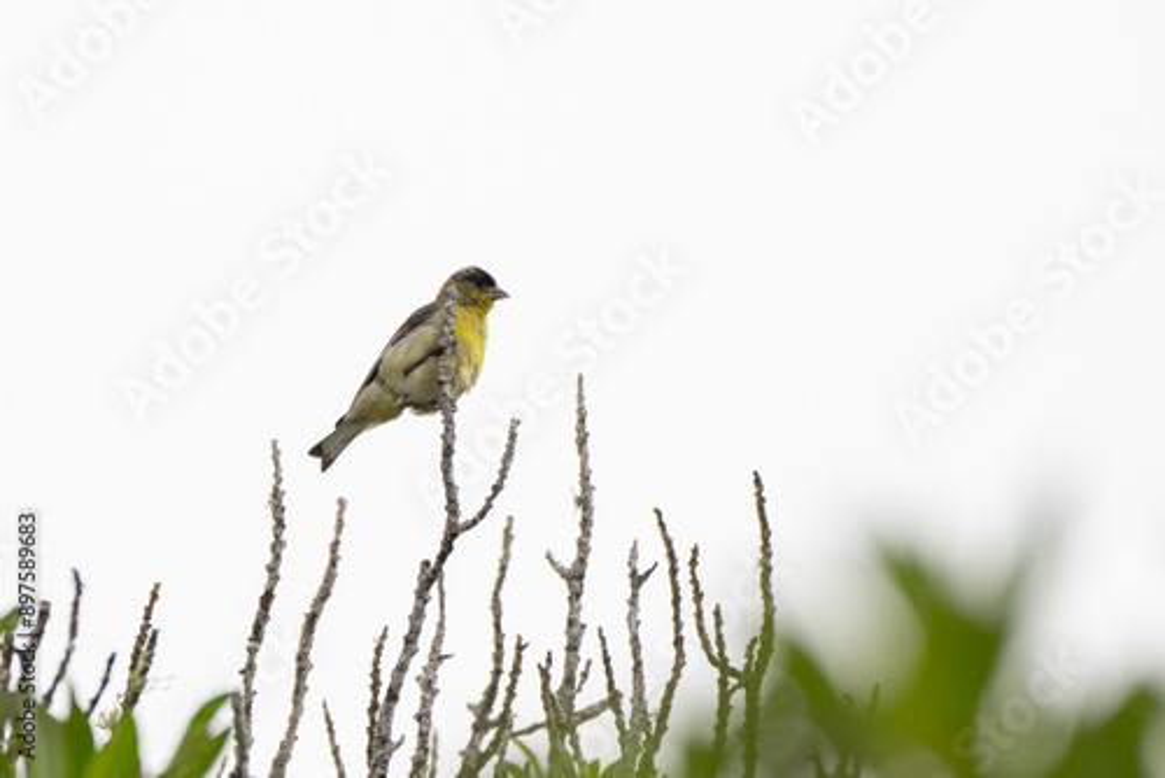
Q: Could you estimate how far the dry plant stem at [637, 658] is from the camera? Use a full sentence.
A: The camera depth at the dry plant stem at [637, 658] is 36.9 inches.
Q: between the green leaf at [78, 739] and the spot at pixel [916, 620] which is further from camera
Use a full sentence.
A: Between the green leaf at [78, 739] and the spot at pixel [916, 620], the one lying at greater depth is the green leaf at [78, 739].
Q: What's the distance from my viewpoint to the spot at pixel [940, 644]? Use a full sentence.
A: The spot at pixel [940, 644] lies at roughly 29.7 inches from the camera.
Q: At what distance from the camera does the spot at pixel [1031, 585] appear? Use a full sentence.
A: The spot at pixel [1031, 585] has a depth from the camera of 29.5 inches.
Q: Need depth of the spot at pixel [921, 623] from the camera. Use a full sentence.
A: The depth of the spot at pixel [921, 623] is 29.8 inches.
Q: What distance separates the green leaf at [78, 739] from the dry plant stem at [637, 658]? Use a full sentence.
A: Measured point to point, the green leaf at [78, 739] and the dry plant stem at [637, 658] are 9.5 inches apart.
